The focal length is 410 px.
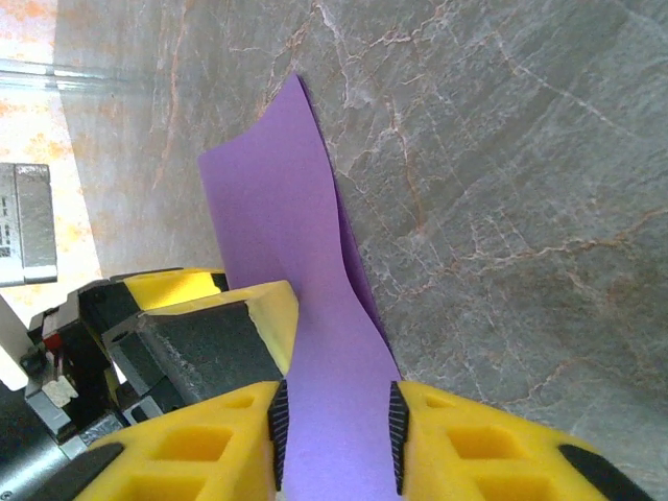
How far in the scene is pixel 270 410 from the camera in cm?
7.6

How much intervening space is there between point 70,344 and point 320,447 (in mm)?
121

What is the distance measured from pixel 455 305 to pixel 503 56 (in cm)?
6.9

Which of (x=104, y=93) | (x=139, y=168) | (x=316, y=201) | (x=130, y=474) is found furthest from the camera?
(x=104, y=93)

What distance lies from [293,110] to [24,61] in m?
0.710

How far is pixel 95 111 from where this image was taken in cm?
46.0

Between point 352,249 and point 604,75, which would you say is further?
point 352,249

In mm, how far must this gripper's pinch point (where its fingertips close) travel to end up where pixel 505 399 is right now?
53

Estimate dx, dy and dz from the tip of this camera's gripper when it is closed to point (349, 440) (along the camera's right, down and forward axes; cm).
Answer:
(0.4, 5.1, 8.6)

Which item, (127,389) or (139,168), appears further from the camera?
(139,168)

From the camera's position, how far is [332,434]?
0.621ft

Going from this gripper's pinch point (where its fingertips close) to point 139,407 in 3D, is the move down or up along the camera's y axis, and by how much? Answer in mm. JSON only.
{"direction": "down", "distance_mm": 20}

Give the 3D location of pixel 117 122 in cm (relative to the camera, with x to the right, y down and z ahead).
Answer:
(-21.3, -12.0, 39.1)

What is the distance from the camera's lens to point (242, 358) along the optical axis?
0.495 feet

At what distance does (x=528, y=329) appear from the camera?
107 mm

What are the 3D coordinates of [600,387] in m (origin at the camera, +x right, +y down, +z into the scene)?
(0.062, 0.033, 0.095)

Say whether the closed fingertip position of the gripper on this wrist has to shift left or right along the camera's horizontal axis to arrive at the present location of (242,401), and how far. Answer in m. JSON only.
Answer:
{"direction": "left", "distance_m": 0.019}

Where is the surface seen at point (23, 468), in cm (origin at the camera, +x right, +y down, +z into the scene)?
(-11.0, 7.7, 14.1)

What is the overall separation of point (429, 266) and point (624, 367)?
0.184ft

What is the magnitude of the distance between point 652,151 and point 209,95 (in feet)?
0.689

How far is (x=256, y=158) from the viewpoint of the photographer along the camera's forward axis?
199mm

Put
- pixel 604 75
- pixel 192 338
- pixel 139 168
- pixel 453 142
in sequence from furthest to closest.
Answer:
pixel 139 168, pixel 192 338, pixel 453 142, pixel 604 75

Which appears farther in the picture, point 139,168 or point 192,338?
point 139,168

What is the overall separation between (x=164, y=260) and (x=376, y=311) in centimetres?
25.7

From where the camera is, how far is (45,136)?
0.662 metres

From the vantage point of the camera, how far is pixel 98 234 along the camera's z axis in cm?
57.9

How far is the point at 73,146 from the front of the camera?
0.615 metres
